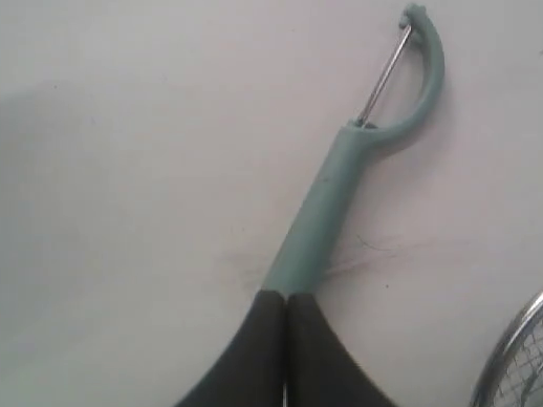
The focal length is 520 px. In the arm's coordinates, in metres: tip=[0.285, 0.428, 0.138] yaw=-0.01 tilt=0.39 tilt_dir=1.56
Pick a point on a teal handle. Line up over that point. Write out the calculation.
Teal handle: pixel (299, 266)
Spot straight below the gripper: (283, 281)
Offset right in the picture ≈ 0.007 m
Offset up in the picture ≈ 0.006 m
Picture right, in the arm's axes = (cos(yaw), sin(yaw)) = (cos(-0.01), sin(-0.01)) = (1.000, -0.010)
Picture up, in the arm's axes = (-sin(yaw), cos(yaw)) = (0.010, 1.000)
Move = offset right · picture right + offset up · picture up = 0.007 · (1.000, -0.010) + 0.006 · (0.010, 1.000) = (0.007, 0.006) m
New position = tip + move = (0.285, 0.428) + (0.007, 0.006) = (0.292, 0.434) m
Length of the move = √(0.007² + 0.006²) = 0.009 m
Lined up before the move (within 0.02 m)? 0.009 < 0.02, so yes
